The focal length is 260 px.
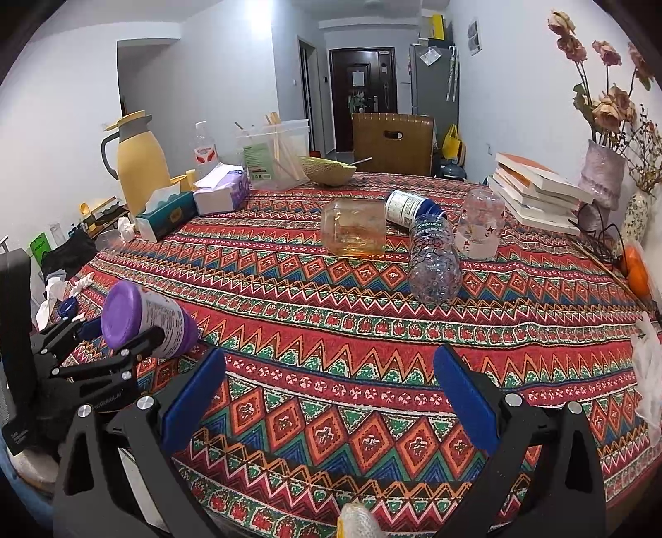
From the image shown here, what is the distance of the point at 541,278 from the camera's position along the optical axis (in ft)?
0.932

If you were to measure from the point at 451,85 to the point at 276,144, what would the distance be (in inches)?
108.86

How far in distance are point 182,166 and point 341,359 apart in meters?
3.825

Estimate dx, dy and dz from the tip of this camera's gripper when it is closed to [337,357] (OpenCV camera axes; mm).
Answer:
(7, 41, 100)

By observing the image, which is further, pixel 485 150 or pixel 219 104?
pixel 219 104

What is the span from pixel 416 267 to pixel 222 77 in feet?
10.536

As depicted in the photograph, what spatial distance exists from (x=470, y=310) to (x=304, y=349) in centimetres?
18.9

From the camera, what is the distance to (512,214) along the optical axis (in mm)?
453

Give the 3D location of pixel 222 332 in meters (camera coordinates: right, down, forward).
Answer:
(-0.118, 0.065, 0.260)

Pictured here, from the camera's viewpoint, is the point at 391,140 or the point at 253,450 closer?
the point at 253,450

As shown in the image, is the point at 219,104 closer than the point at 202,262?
No

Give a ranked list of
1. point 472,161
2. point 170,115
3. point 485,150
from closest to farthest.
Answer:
point 485,150, point 472,161, point 170,115

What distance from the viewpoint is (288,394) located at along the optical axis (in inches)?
7.89

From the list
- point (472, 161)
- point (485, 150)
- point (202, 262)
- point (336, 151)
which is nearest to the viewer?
point (202, 262)

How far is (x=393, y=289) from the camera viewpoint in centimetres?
29.8

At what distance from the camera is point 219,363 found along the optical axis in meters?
0.106

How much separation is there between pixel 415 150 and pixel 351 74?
12.823 ft

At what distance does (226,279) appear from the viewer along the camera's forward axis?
33.7cm

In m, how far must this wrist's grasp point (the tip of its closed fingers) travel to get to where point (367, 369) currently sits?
0.105

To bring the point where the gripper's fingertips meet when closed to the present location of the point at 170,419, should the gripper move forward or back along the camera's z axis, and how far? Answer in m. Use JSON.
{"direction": "back", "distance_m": 0.068}

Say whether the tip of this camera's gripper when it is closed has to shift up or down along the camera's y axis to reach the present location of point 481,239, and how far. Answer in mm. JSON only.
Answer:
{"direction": "up", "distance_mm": 84}

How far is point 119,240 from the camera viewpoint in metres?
0.502

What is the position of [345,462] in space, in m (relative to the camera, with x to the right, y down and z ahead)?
(0.012, 0.138, 0.149)

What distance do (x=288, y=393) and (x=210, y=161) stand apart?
0.633 meters

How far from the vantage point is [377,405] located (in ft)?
0.613

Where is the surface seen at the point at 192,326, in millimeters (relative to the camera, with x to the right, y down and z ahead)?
(-137, 53, 226)

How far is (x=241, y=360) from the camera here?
23.1 centimetres
